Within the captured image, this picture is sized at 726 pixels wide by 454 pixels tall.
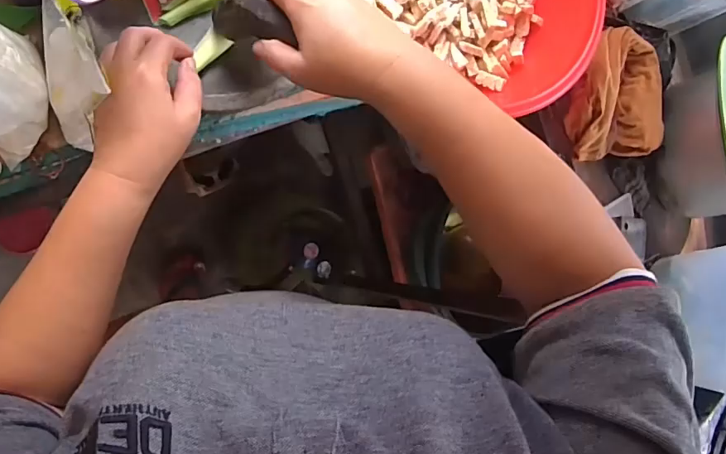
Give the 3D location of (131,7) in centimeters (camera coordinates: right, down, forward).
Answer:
(-20.6, -20.0, 39.8)

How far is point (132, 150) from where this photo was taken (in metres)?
0.309

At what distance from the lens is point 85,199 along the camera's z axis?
0.308m

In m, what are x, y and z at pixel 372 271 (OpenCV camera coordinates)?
(0.026, 0.113, 1.300)

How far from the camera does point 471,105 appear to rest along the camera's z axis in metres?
0.307

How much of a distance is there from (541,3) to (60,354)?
60.7 cm

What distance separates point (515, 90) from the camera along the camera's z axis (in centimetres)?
52.4

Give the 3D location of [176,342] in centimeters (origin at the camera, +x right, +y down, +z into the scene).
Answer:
(-9.6, 6.4, 25.6)

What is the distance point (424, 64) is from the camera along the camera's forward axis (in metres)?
0.312

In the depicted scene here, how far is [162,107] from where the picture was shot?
316 mm

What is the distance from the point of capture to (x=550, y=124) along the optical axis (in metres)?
0.614

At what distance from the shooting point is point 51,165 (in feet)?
1.296

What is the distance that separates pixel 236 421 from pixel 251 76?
30.3 cm

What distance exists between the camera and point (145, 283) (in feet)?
4.077
